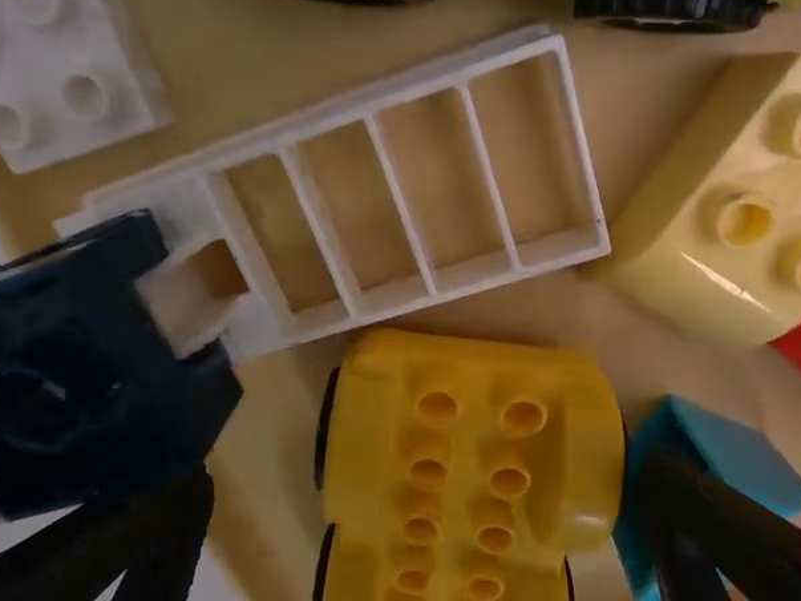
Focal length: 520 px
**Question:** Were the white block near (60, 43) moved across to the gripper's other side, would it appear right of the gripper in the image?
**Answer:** yes

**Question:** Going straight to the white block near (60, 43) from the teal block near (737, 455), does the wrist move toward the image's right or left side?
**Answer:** left

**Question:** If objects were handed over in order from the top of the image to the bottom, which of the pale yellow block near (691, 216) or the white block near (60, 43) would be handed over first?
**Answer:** the white block

